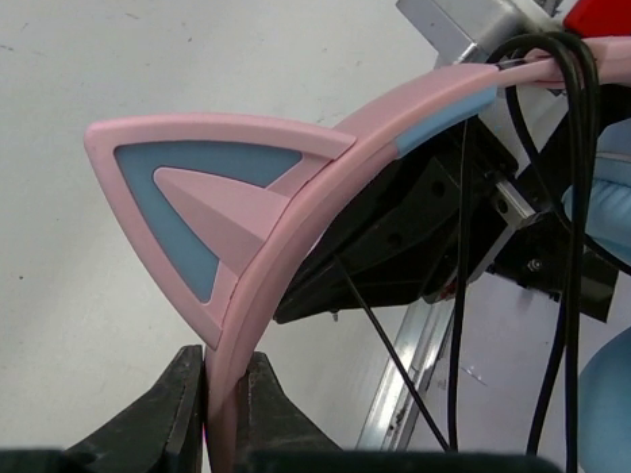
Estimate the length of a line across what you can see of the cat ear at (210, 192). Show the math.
Physical size ≈ 3.8 cm
Opposite edges: (106, 122), (269, 233)
Size in pixels = √((269 − 106)² + (233 − 122)²) = 197 px
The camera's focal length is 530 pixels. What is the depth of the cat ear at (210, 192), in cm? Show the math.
Depth = focal length × physical size ÷ size in pixels = 530 × 3.8 ÷ 197 = 10.2 cm
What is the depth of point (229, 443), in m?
0.118
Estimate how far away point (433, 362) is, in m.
0.450
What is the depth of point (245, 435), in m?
0.086
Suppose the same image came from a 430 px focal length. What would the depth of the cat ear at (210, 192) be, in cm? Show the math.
Depth = focal length × physical size ÷ size in pixels = 430 × 3.8 ÷ 197 = 8.3 cm
